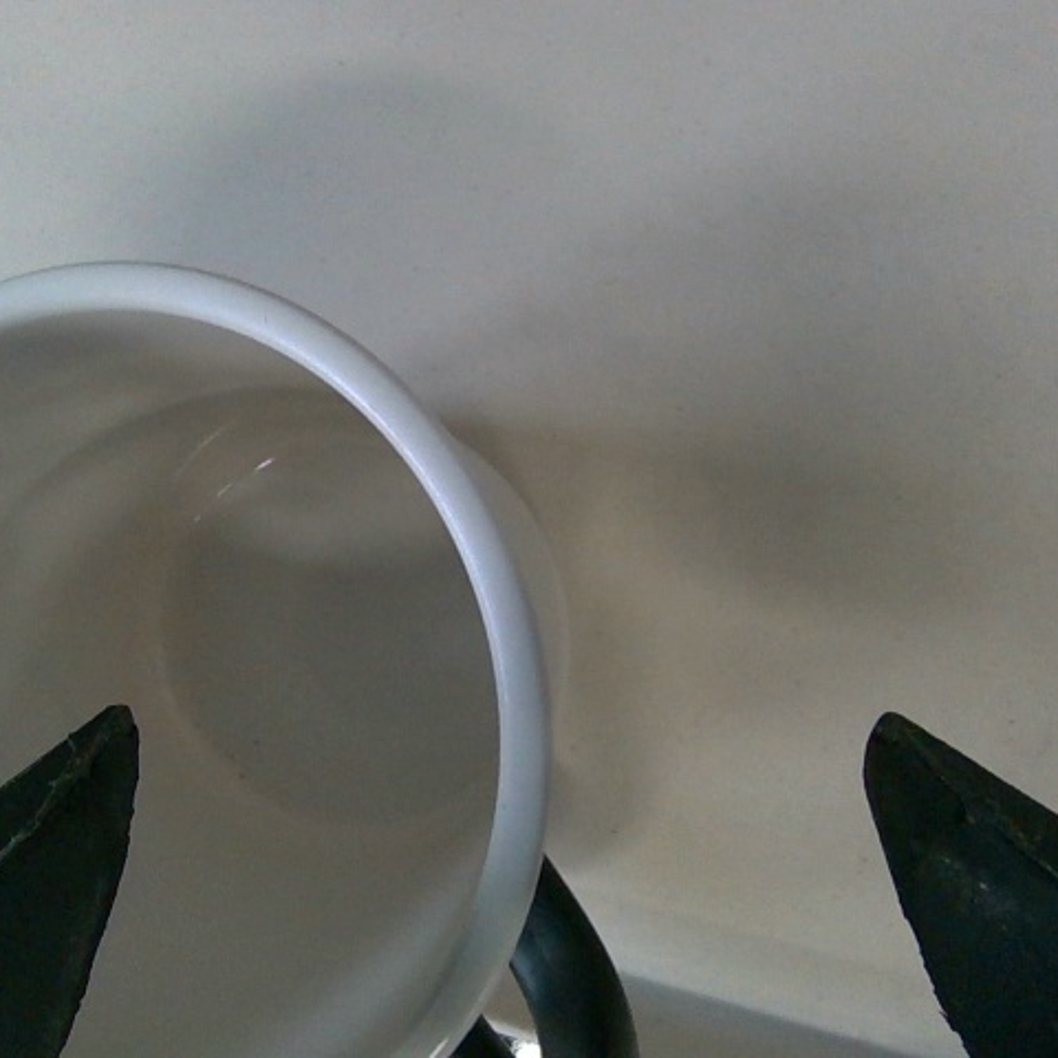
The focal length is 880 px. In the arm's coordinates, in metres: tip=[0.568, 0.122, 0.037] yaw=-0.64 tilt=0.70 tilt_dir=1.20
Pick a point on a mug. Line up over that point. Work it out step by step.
Mug: pixel (113, 483)
Where the gripper would land: (499, 736)
Error right in the image ≈ -0.071 m
Error up in the image ≈ 0.038 m
Image right, in the arm's axes = (cos(yaw), sin(yaw)) = (cos(-0.64), sin(-0.64)) = (0.802, -0.597)
Image up, in the arm's axes = (-sin(yaw), cos(yaw)) = (0.597, 0.802)
Move = error right · image right + error up · image up = -0.071 · (0.802, -0.597) + 0.038 · (0.597, 0.802) = (-0.034, 0.073) m
Target = tip + move = (0.568, 0.122) + (-0.034, 0.073) = (0.534, 0.195) m
Length of the move = √((-0.034)² + 0.073²) = 0.081 m
Already lined up (within 0.02 m)? 0.081 ≥ 0.02, so no
